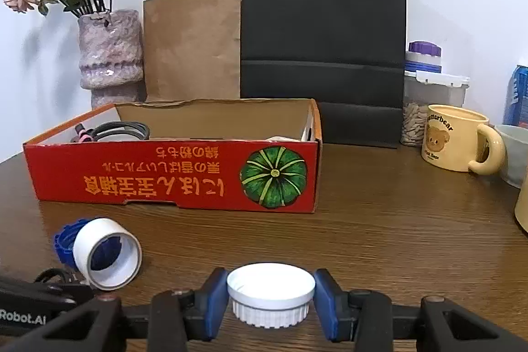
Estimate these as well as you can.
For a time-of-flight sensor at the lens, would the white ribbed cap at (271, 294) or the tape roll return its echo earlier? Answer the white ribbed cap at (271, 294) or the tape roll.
the white ribbed cap
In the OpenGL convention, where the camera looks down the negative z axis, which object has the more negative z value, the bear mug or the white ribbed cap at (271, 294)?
the bear mug
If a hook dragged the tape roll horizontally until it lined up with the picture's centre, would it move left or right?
right
